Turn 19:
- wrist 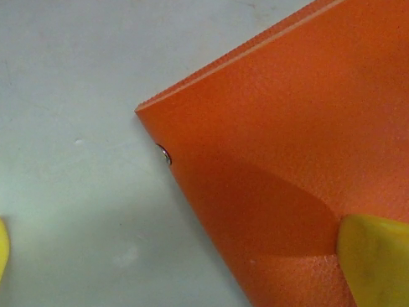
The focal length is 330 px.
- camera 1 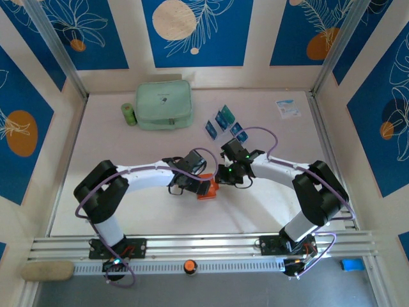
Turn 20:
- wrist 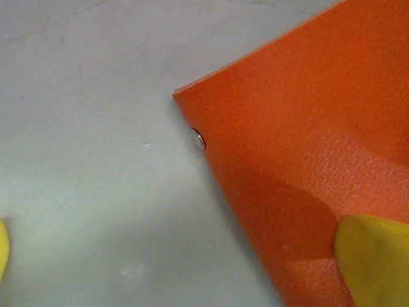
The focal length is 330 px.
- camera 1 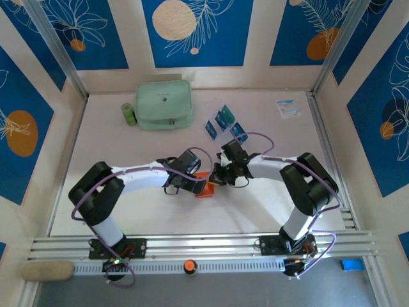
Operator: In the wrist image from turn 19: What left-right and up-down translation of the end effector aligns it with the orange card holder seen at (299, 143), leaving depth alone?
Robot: 3.3 centimetres to the right, 2.8 centimetres up
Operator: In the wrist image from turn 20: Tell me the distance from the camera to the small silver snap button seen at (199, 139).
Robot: 9.2 centimetres
